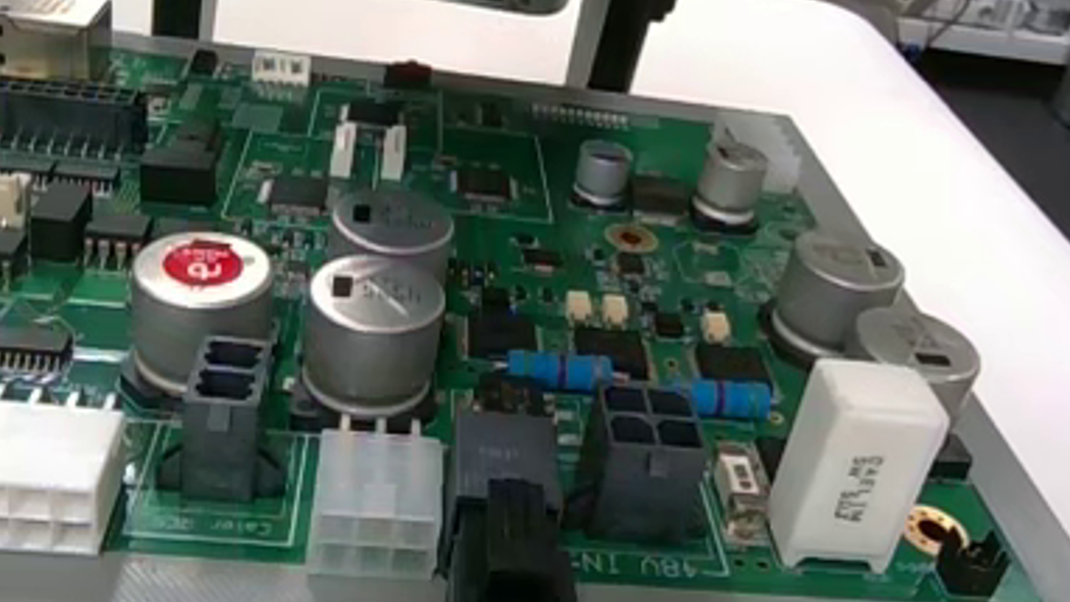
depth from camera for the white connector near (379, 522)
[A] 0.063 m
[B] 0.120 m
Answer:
[B] 0.120 m
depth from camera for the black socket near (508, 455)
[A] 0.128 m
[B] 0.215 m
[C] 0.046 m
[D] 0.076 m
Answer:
[A] 0.128 m
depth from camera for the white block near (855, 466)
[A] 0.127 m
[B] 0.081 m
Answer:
[A] 0.127 m
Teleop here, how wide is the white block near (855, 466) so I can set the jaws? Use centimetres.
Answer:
1.6 cm.
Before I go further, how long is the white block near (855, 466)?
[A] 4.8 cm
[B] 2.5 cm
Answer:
[B] 2.5 cm
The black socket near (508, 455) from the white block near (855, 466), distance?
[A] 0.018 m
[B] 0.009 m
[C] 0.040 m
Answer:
[C] 0.040 m
